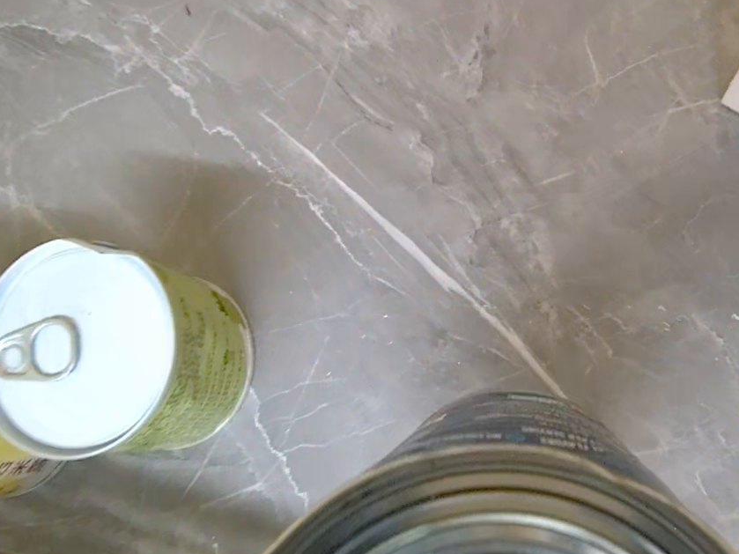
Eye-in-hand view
> Hey, which is nearer the camera, the spot at pixel x=641, y=434 or the spot at pixel x=543, y=89?
The spot at pixel x=641, y=434.
> Hey, which is nearer the camera, the spot at pixel x=719, y=516 or the spot at pixel x=285, y=68?
The spot at pixel x=719, y=516.
> Hey, which is nearer the camera, the spot at pixel x=178, y=105 or the spot at pixel x=638, y=20?
The spot at pixel x=638, y=20.
> How much is the distance from the spot at pixel x=543, y=89 to the spot at pixel x=285, y=68?
127 mm.
